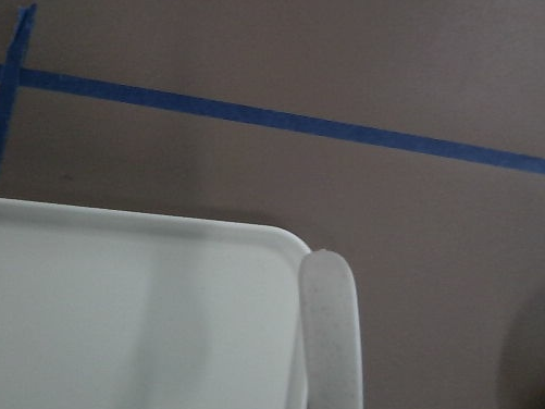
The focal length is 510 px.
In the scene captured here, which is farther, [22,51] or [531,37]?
[531,37]

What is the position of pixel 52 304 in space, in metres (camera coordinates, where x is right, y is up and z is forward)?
(-0.115, -0.052, 0.273)

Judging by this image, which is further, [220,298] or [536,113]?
[536,113]

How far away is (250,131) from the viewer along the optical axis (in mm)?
288

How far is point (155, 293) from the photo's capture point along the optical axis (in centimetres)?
27.7

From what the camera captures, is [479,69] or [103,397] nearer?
[103,397]

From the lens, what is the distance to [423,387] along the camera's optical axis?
0.287 meters

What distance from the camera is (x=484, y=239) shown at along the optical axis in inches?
11.57

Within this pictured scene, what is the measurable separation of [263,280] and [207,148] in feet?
0.263

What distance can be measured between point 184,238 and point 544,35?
0.824 feet

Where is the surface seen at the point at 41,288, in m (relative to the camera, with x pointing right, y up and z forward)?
(-0.120, -0.044, 0.273)

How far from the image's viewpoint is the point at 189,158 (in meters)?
0.285

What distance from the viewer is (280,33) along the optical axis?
0.292m

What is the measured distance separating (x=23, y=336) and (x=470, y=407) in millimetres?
248

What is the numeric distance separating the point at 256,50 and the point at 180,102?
2.09 inches

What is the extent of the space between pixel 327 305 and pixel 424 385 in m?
0.184

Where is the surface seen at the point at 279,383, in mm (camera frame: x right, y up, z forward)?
(4, -98, 278)

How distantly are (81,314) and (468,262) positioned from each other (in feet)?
0.714

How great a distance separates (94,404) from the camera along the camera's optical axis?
0.270 metres

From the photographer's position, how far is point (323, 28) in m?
0.294

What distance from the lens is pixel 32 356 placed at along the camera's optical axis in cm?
27.0
